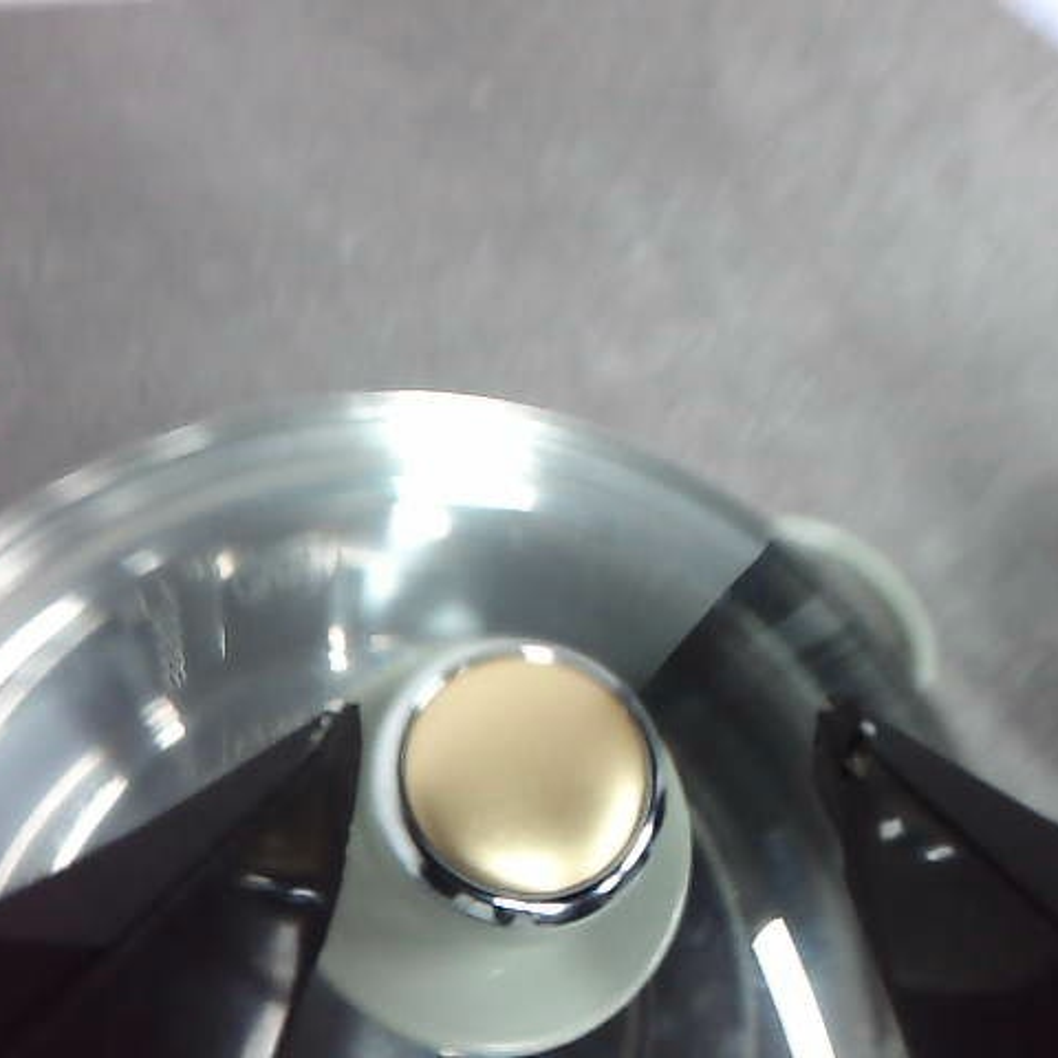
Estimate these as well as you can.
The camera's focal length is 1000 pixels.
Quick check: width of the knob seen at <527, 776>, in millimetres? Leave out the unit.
40
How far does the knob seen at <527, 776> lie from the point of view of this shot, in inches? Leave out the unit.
6.2
